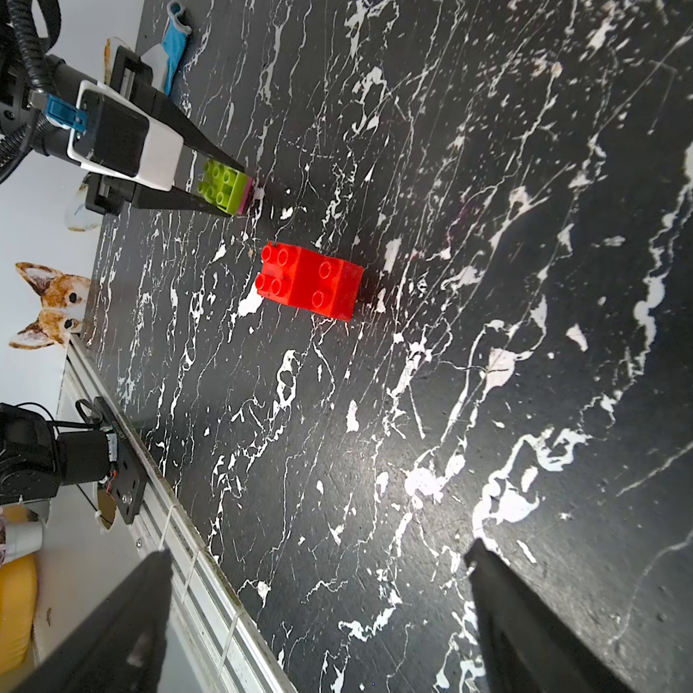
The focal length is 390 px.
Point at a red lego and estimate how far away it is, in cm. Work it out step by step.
Position in the image: (305, 280)
Endpoints: (262, 267), (356, 294)
Apparent size = sqrt((356 - 262)^2 + (294 - 267)^2) = 98 px
Actual size ≈ 5.9 cm
Distance from the camera = focal length * actual size / apparent size = 390 * 5.9 / 98 = 23.5 cm
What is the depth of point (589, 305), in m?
0.170
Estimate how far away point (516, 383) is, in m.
0.188
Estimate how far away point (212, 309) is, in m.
0.387
